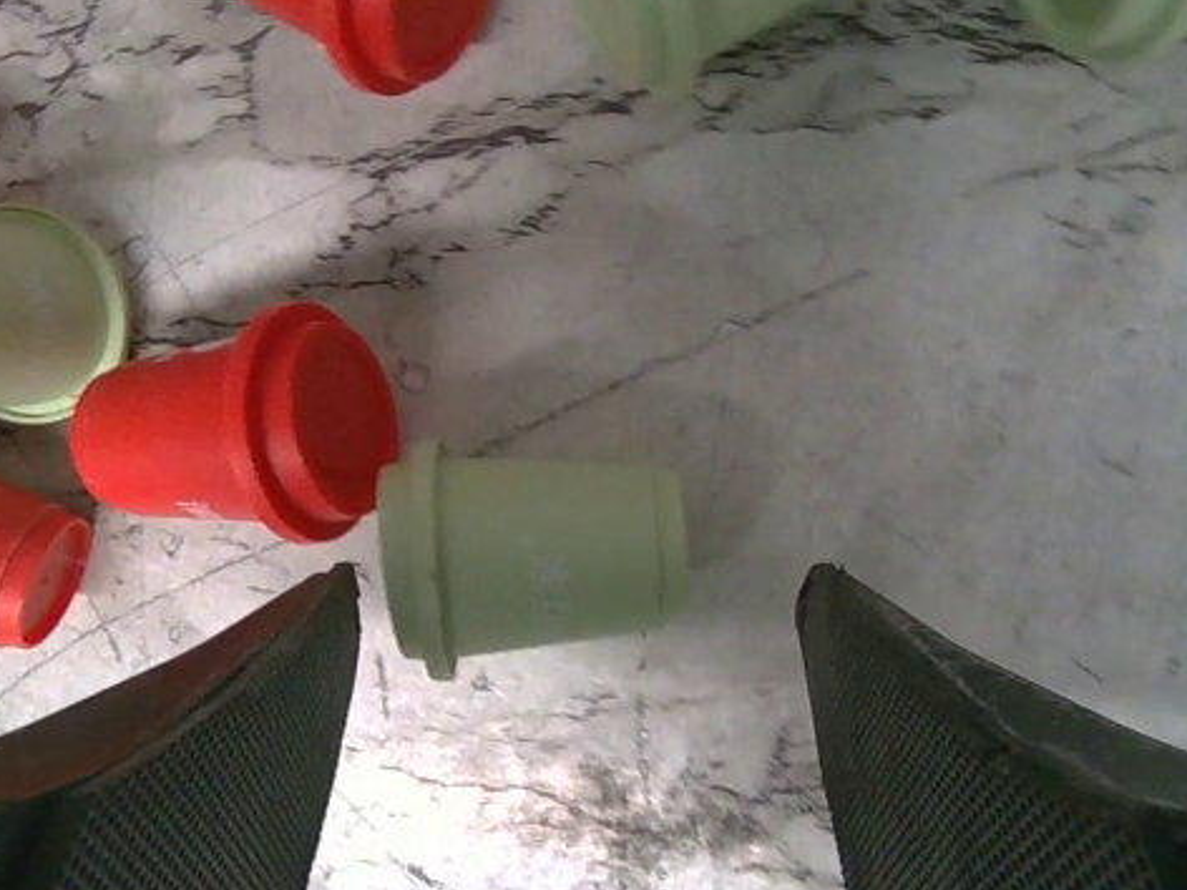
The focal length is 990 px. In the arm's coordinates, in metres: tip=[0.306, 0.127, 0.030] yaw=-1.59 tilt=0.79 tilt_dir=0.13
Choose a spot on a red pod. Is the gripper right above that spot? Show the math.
Red pod: at (267, 428)
Where the gripper would land: (556, 598)
Error right in the image ~ -0.039 m
Error up in the image ~ 0.026 m
Image right, in the arm's axes = (cos(yaw), sin(yaw)) = (cos(-1.59), sin(-1.59)) = (-0.019, -1.000)
Image up, in the arm's axes = (-sin(yaw), cos(yaw)) = (1.000, -0.019)
Move = error right * image right + error up * image up = -0.039 * (-0.019, -1.000) + 0.026 * (1.000, -0.019) = (0.027, 0.039) m
Goal = tip + move = (0.306, 0.127) + (0.027, 0.039) = (0.333, 0.166) m
Distance to move = sqrt(0.027**2 + 0.039**2) = 0.047 m
Lined up (within 0.02 m)? 0.047 >= 0.02, so no
